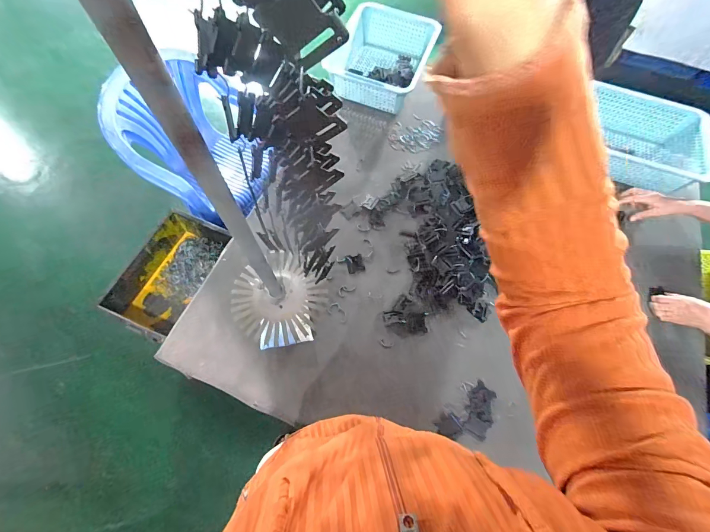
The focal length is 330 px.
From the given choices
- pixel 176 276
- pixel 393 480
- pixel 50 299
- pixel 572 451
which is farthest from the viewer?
pixel 50 299

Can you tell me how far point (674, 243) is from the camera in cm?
92.6

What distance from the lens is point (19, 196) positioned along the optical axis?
175.1 centimetres

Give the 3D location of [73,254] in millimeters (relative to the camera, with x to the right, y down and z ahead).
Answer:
(-1282, -51, 1519)

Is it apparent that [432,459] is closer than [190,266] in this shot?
Yes

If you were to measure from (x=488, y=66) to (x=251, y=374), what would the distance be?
2.457ft

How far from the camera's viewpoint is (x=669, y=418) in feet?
0.600

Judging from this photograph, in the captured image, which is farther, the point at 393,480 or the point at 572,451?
the point at 393,480

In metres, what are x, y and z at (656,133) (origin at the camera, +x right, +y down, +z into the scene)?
(0.950, -0.417, 1.047)

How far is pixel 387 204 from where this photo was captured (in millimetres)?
970

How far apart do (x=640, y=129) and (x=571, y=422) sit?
128.6 centimetres

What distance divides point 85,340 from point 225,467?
77.5 centimetres

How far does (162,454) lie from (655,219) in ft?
6.107

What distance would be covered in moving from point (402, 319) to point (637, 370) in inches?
24.96

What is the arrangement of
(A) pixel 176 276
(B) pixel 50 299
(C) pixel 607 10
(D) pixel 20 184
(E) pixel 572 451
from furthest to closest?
(D) pixel 20 184 > (B) pixel 50 299 > (A) pixel 176 276 > (C) pixel 607 10 > (E) pixel 572 451

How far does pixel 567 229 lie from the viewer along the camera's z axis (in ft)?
0.612

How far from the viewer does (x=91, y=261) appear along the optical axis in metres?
1.503

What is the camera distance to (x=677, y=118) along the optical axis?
999mm

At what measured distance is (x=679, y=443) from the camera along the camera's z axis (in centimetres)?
17.5

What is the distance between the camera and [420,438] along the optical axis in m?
0.278

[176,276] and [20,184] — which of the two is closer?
[176,276]

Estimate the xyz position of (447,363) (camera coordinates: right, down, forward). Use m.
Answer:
(0.219, 0.232, 0.791)

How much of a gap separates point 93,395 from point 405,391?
1.311m
